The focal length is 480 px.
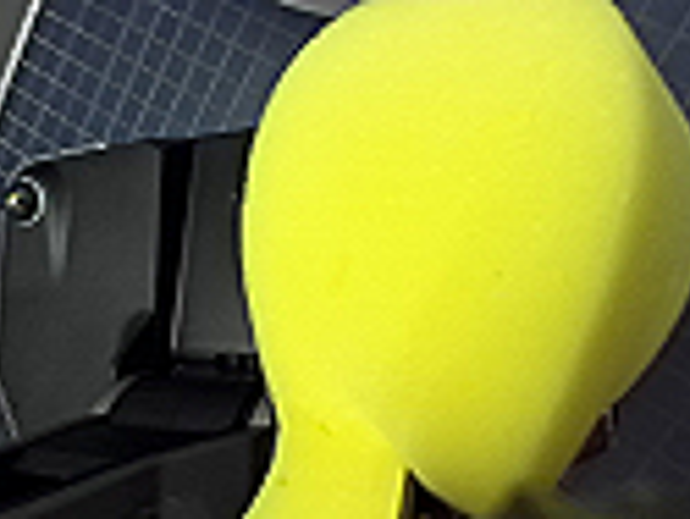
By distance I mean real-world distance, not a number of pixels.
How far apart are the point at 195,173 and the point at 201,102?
1.088 feet

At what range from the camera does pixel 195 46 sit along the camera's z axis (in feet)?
2.733

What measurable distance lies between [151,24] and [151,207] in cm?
50.8

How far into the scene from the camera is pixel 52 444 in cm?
36.4

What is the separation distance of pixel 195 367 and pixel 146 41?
2.092 feet

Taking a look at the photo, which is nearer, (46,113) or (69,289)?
(69,289)

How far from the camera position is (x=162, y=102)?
0.859 meters

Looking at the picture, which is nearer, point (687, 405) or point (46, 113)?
point (687, 405)

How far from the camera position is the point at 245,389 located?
1.335ft

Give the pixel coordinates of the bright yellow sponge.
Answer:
[477, 234]

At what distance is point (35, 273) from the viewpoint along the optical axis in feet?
1.862

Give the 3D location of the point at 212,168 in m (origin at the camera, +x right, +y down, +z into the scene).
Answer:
(-0.148, -0.103, 0.554)

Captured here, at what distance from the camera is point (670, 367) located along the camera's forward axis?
0.600 m

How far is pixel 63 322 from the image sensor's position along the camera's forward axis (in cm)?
54.8

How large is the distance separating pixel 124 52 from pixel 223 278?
0.592 meters

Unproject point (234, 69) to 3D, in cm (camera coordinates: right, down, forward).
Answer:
(-18.1, -31.5, 80.9)

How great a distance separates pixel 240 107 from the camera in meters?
0.808

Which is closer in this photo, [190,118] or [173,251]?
[173,251]
